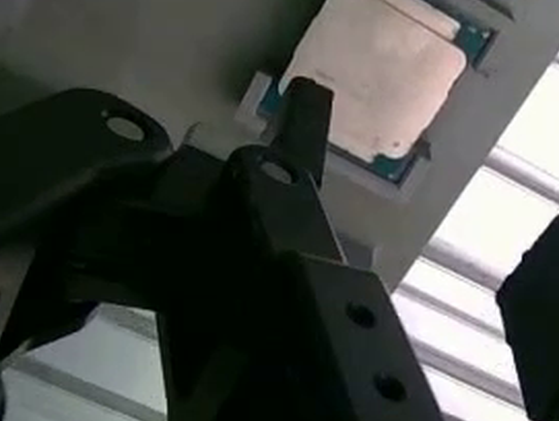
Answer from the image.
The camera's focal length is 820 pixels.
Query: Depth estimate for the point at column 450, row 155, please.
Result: 252 mm.
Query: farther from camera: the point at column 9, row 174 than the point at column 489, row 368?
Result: No.
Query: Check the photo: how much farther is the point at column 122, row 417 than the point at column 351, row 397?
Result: 255 mm.
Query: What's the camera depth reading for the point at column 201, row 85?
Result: 252 mm.
